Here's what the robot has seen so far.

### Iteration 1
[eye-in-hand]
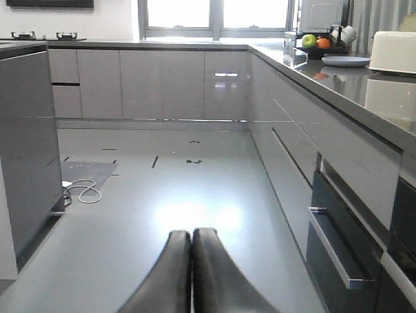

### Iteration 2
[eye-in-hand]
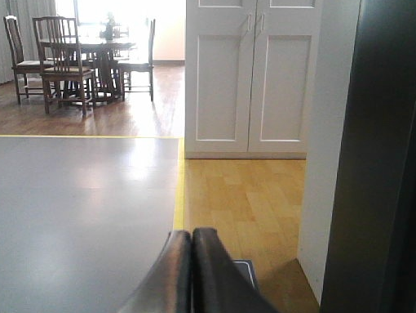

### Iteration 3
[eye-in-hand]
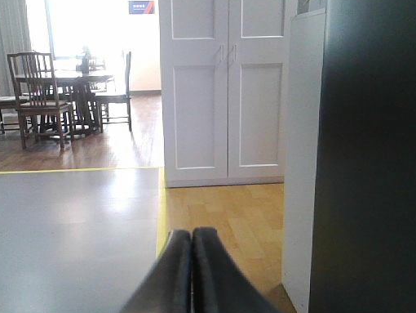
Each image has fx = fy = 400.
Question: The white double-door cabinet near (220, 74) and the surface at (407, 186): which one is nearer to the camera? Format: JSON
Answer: {"estimate": "surface at (407, 186)"}

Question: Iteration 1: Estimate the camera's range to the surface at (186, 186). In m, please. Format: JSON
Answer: {"estimate_m": 2.53}

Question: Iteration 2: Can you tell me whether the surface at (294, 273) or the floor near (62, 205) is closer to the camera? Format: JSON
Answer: {"estimate": "surface at (294, 273)"}

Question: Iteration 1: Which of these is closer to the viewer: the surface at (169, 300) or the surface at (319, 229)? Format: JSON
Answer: {"estimate": "surface at (169, 300)"}

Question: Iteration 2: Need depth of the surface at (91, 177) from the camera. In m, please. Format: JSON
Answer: {"estimate_m": 2.61}

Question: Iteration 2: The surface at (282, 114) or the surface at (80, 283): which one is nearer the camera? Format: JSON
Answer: {"estimate": "surface at (80, 283)"}

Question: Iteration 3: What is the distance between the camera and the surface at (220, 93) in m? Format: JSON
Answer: {"estimate_m": 2.81}

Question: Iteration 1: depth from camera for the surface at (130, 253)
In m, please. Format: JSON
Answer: {"estimate_m": 1.77}

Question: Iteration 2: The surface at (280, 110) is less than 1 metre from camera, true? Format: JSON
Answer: {"estimate": false}

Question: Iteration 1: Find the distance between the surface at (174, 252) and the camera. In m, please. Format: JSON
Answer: {"estimate_m": 0.10}

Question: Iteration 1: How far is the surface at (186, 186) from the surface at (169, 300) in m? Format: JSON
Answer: {"estimate_m": 2.46}

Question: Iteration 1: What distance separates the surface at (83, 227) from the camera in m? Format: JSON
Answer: {"estimate_m": 1.98}

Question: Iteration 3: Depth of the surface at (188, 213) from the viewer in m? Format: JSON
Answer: {"estimate_m": 2.52}

